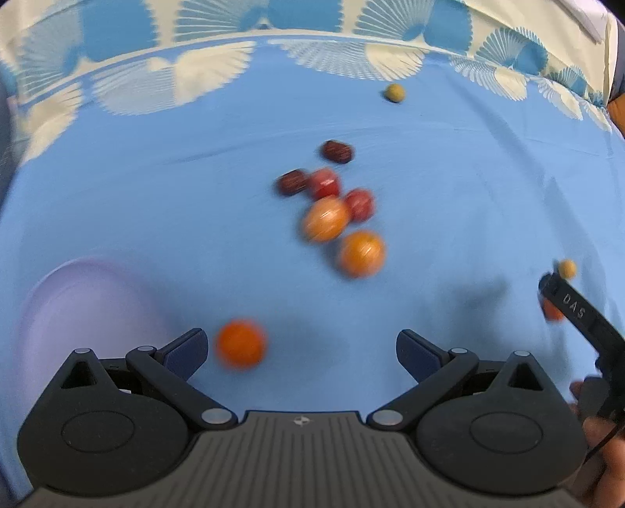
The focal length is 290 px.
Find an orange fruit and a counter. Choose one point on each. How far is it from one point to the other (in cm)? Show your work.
Orange fruit: pixel (240, 344), depth ≈ 19.7 cm
Counter: pixel (449, 187), depth ≈ 28.8 cm
Offset across the image ≈ 24.9 cm
Depth offset = 28.8 - 19.7 = 9.1 cm
Distance = √(offset across the image² + depth offset²) = √(24.9² + 9.1²) = 26.5 cm
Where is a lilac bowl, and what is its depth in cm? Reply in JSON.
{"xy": [78, 308], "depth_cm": 20.5}
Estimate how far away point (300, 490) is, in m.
0.039
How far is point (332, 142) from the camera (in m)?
0.283
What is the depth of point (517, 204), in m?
0.288
